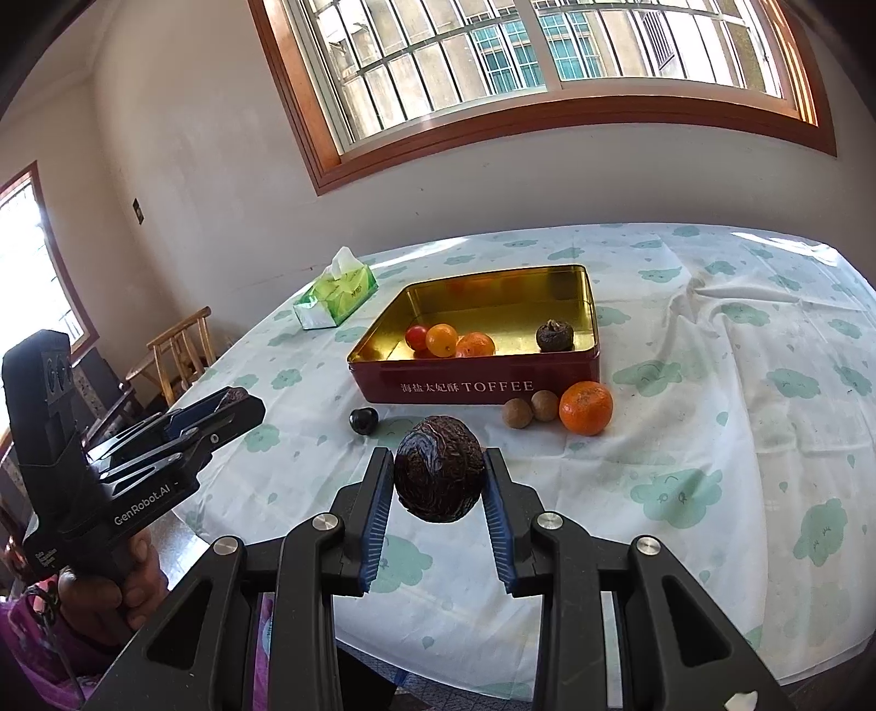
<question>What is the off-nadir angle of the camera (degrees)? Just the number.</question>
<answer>58</answer>
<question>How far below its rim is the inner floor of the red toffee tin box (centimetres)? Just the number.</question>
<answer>4.7</answer>
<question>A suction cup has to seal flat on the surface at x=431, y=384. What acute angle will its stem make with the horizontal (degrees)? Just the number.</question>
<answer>0</answer>
